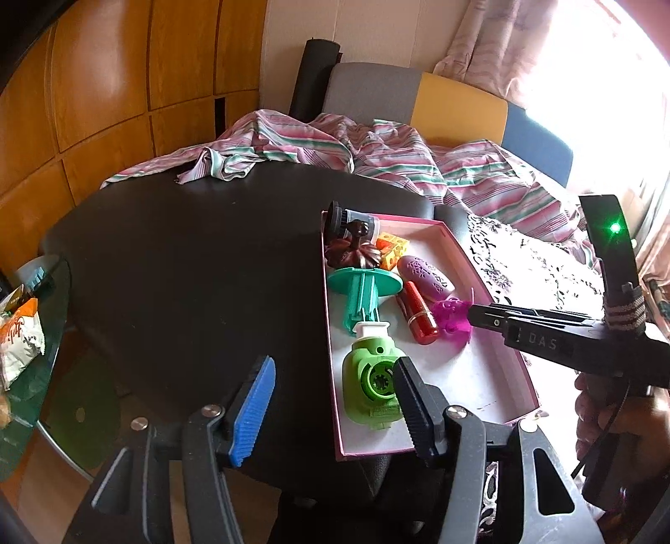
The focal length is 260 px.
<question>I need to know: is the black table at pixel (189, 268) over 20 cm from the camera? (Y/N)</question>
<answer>Y</answer>
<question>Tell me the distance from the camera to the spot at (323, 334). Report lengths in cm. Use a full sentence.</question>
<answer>Looking through the camera, the spot at (323, 334) is about 24.8 cm away.</answer>
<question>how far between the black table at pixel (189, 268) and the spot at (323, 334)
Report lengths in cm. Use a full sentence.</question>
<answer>The black table at pixel (189, 268) and the spot at (323, 334) are 19.3 cm apart.</answer>
